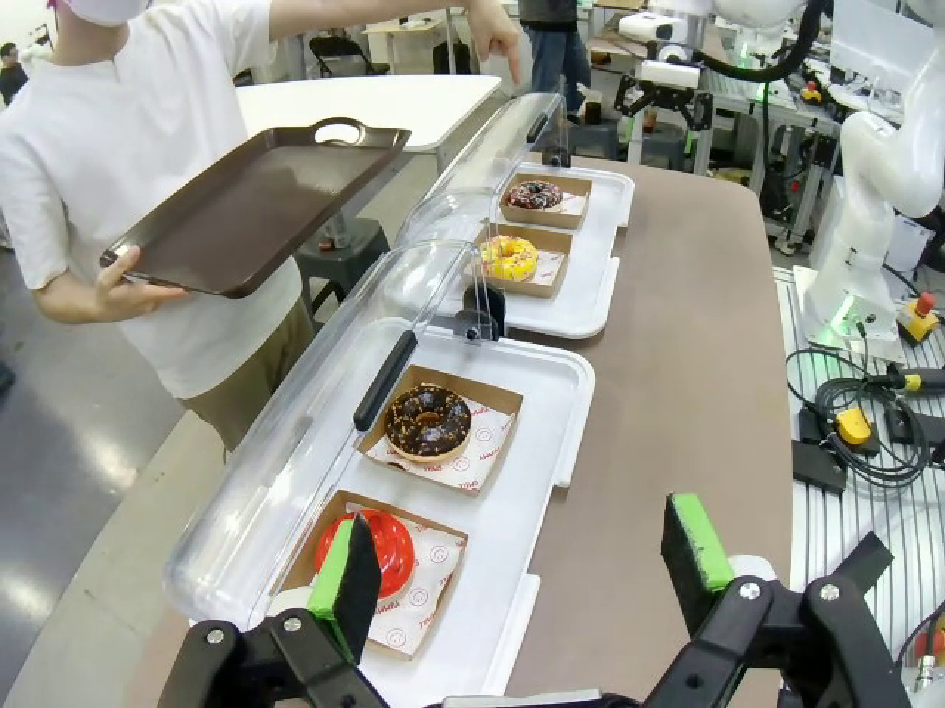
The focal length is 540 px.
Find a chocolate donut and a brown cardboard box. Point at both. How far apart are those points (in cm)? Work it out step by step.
Chocolate donut: pixel (428, 421), depth ≈ 56.2 cm
Brown cardboard box: pixel (507, 401), depth ≈ 59.0 cm
Difference across the image ≈ 8.6 cm
Depth difference = 59.0 − 56.2 = 2.8 cm
Total distance = √(difference across the image² + depth difference²) = √(8.6² + 2.8²) = 9.0 cm
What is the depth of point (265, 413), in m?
0.424
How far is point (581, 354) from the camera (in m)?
0.663
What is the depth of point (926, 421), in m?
0.682
